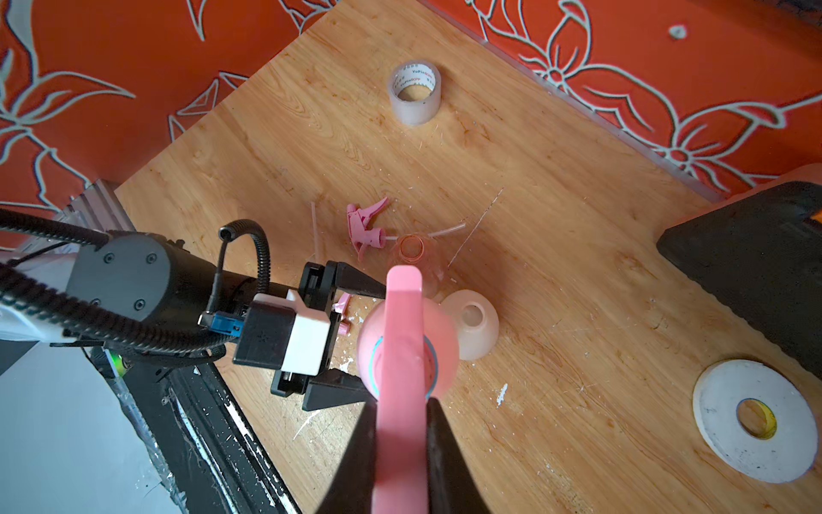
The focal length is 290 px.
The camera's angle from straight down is 16 deg.
